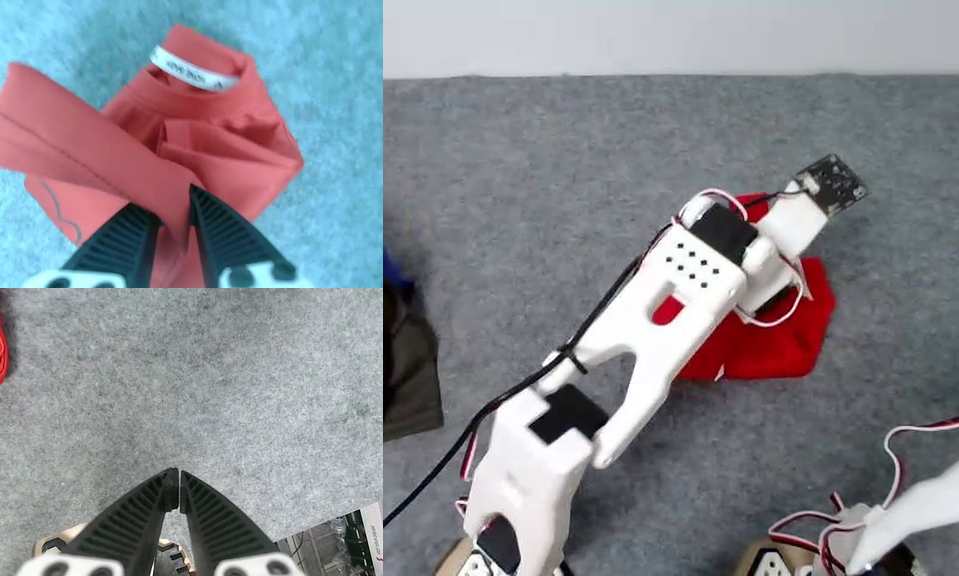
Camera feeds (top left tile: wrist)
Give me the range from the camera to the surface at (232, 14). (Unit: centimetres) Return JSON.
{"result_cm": 19}
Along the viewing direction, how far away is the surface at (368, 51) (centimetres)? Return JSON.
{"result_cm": 19}
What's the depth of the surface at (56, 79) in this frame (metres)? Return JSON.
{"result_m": 0.21}
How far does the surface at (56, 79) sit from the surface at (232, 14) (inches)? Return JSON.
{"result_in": 5}
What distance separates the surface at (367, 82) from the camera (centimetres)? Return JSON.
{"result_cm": 19}
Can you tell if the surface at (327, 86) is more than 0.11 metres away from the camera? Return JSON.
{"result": true}
